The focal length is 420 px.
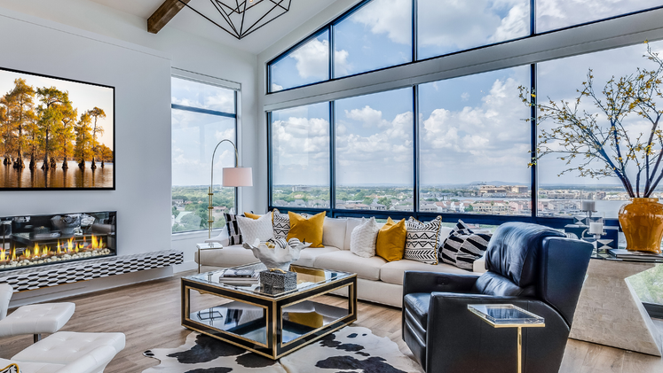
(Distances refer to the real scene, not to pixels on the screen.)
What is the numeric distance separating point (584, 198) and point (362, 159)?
102 inches

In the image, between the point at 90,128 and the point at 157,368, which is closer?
the point at 157,368

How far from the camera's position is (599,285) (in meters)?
3.40

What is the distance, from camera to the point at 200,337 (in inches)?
129

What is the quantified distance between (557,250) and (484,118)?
2644 millimetres

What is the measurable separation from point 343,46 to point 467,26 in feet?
5.71

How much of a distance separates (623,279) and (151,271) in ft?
16.0

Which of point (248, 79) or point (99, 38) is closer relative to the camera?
point (99, 38)

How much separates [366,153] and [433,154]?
98 centimetres

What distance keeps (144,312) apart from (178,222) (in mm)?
2035

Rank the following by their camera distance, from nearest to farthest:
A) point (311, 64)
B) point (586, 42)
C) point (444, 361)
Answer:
point (444, 361) < point (586, 42) < point (311, 64)

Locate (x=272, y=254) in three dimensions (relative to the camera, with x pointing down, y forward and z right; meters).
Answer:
(0.51, 3.09, -0.44)

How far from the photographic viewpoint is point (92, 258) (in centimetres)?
449

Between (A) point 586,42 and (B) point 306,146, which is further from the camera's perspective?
(B) point 306,146

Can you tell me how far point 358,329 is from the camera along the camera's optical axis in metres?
3.56

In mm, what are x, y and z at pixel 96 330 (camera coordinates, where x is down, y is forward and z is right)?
(1197, 3337, -1962)

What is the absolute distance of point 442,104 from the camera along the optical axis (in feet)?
16.7

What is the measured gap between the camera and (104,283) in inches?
186

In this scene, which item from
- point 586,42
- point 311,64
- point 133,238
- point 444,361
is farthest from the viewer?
point 311,64

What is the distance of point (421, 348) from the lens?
2.64 metres

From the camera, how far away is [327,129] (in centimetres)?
619

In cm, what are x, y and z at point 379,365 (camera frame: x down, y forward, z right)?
(119, 285, 31)

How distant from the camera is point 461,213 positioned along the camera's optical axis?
16.3ft
